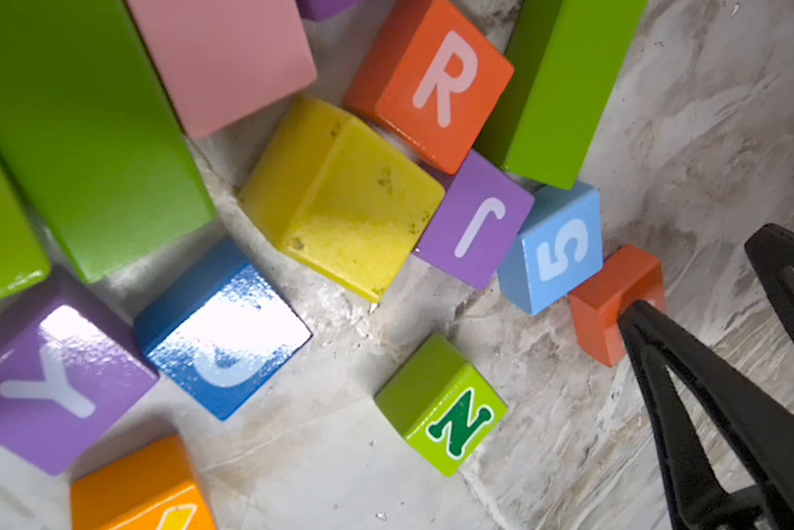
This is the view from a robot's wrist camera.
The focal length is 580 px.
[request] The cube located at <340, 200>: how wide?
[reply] About 3.8 centimetres, judging by the image.
